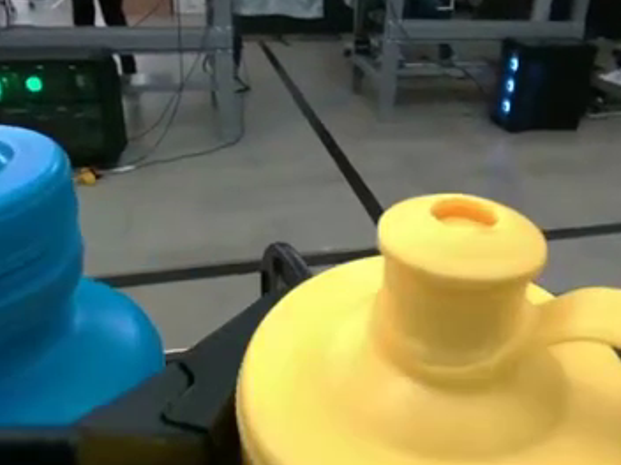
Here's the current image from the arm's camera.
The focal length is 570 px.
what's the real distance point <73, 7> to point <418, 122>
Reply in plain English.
The real-world distance between point <73, 7> and point <418, 122> is approximately 6.3 feet.
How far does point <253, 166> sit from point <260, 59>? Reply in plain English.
The estimated distance from point <253, 166> to point <260, 59> is 6.6 feet.
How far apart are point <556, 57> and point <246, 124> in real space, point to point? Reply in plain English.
A straight line from point <556, 57> to point <246, 124> would be 5.5 feet long.
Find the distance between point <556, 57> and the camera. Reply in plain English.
Judging by eye, point <556, 57> is 9.6 feet from the camera.
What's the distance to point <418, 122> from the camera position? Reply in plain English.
The z-distance from the camera to point <418, 122> is 10.3 feet.
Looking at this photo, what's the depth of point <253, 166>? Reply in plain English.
Point <253, 166> appears at a camera distance of 8.5 feet.
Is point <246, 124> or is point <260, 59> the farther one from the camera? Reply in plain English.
Of point <246, 124> and point <260, 59>, the one farther from the camera is point <260, 59>.
